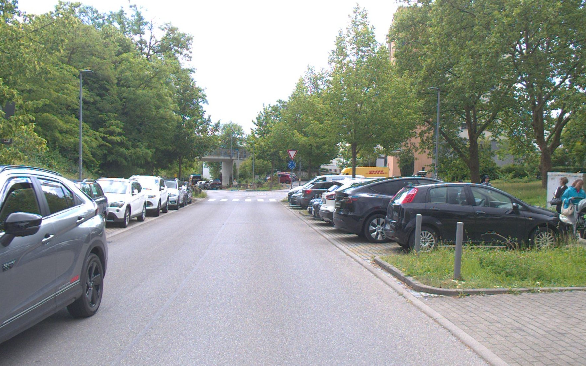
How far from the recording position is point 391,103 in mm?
24185

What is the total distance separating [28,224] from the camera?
17.1 feet

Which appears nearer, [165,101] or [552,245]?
[552,245]

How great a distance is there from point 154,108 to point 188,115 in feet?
14.0

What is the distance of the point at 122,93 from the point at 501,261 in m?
31.6

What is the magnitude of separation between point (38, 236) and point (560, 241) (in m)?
9.04

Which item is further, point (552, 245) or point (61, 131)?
point (61, 131)

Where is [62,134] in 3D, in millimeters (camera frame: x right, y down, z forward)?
(-12734, -2553, 29523)

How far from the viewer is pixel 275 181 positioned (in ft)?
255

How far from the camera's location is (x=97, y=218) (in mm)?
6419

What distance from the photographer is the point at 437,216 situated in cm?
1114

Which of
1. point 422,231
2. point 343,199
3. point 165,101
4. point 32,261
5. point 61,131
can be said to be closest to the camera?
point 32,261

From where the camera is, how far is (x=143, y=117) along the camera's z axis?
38.7 m

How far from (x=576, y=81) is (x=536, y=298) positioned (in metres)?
25.6

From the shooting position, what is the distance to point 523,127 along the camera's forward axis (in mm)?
40676

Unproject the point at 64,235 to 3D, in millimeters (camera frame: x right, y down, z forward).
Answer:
(-2233, 490, 5230)

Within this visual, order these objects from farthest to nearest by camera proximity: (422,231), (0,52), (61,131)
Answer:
(61,131), (422,231), (0,52)

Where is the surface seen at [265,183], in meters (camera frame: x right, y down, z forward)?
(-4.07, -0.01, 78.63)

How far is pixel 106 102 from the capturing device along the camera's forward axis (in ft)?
114

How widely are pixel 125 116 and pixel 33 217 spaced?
3420 centimetres

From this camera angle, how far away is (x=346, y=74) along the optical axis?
23.6 m

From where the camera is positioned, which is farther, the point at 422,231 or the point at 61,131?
the point at 61,131

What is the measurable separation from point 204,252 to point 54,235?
7077mm
